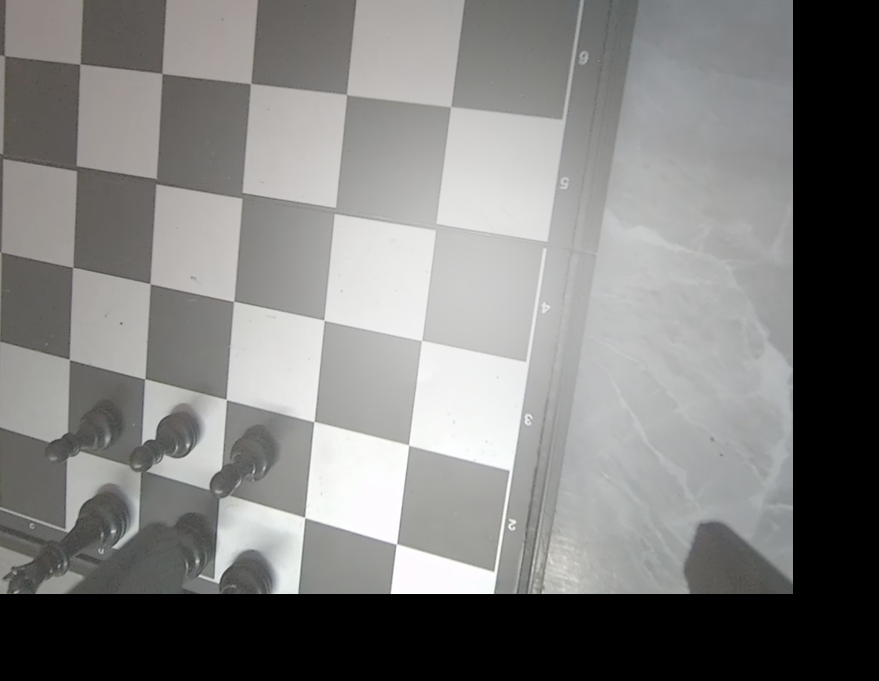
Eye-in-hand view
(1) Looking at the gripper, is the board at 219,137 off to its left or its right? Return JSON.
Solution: {"value": "left"}
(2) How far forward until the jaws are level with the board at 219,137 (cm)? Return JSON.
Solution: {"value_cm": 12.4}
